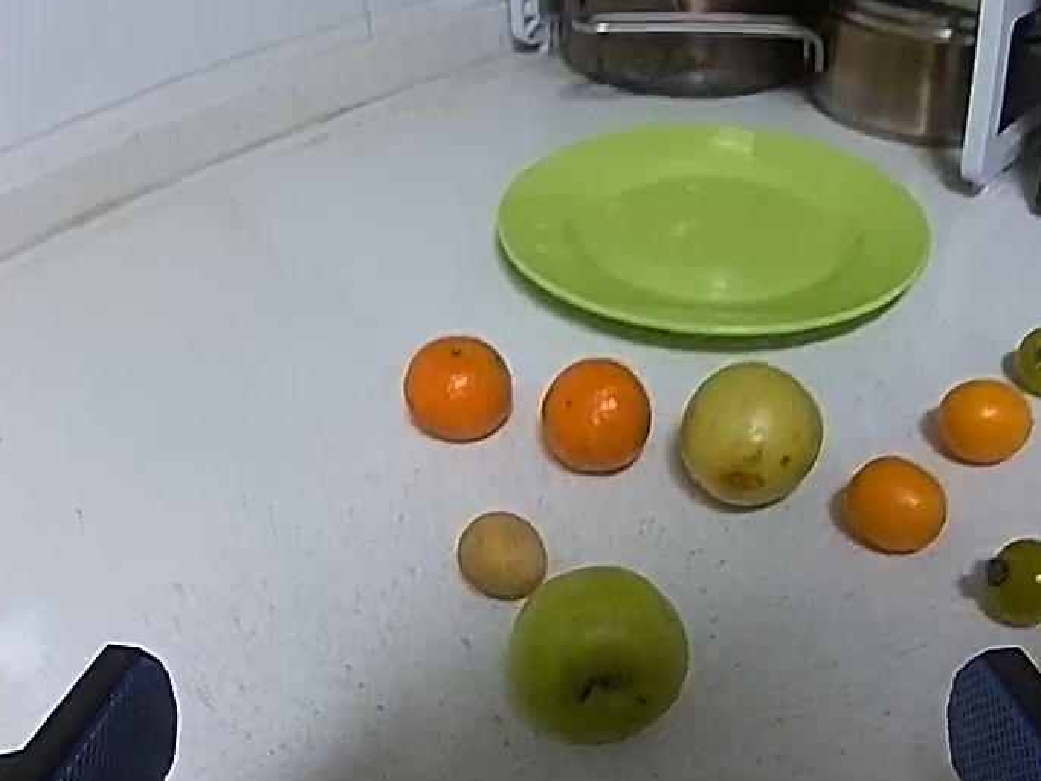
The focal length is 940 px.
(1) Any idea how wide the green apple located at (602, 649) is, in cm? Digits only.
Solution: 4.9
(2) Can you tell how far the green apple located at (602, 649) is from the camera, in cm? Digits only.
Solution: 24.0
